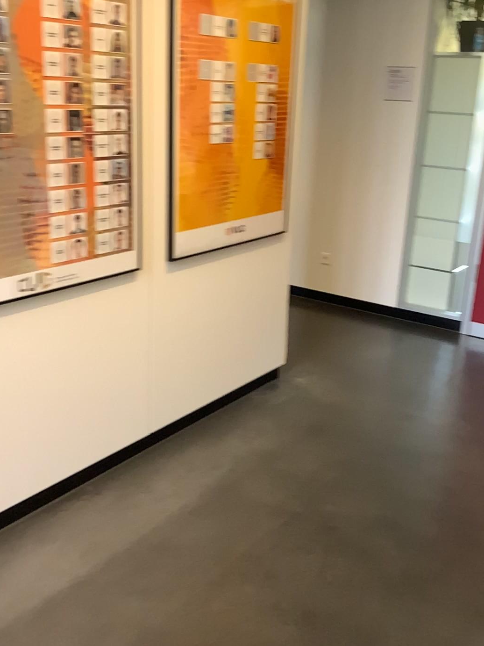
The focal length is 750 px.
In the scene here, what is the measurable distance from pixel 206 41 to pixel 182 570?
6.77 feet

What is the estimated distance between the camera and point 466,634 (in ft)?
7.46

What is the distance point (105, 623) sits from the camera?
226cm

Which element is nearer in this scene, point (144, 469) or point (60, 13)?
point (60, 13)

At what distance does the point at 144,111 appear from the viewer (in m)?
2.82

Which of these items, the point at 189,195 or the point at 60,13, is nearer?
the point at 60,13

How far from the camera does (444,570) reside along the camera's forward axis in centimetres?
257

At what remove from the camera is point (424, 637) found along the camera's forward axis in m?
2.26

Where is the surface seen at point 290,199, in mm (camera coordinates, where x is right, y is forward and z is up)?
(328, 4981, 829)

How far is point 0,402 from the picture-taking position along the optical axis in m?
2.58

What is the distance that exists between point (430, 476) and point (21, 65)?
7.44ft

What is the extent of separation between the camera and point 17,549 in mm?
2585

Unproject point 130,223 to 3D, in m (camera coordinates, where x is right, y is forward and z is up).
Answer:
(-0.44, 2.93, 0.39)

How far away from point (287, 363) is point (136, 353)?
1.41 m

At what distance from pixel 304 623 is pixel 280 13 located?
2634 millimetres

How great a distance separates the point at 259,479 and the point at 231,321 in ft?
2.94

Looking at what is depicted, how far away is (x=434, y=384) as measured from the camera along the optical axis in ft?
13.6

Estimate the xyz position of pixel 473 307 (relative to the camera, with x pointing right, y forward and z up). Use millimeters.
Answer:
(1529, 4915, 100)

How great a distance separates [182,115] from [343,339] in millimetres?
2204

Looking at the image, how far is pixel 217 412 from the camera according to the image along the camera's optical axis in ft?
12.1
